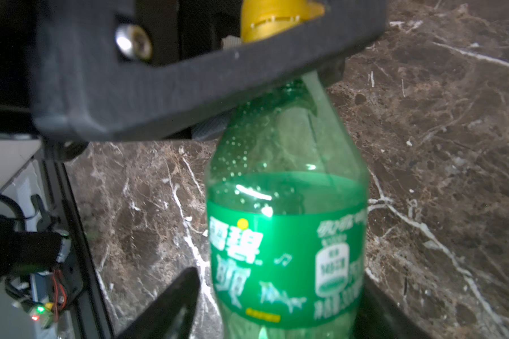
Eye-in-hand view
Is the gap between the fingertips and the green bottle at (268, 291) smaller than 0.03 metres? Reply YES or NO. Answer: NO
